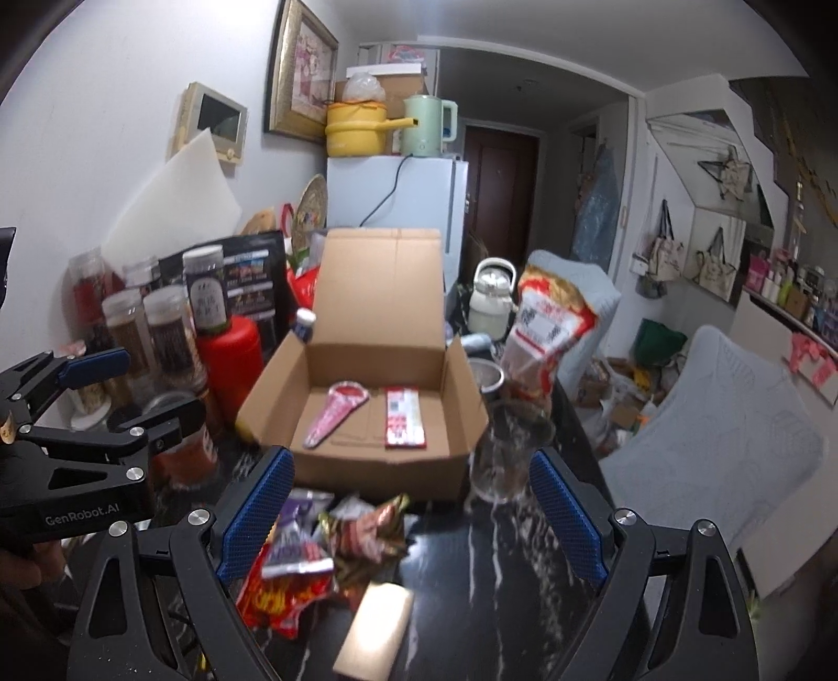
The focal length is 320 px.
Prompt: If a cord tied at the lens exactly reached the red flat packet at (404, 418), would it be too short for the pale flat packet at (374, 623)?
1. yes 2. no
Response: 2. no

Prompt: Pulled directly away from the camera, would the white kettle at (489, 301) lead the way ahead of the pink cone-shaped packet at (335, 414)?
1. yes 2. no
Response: 1. yes

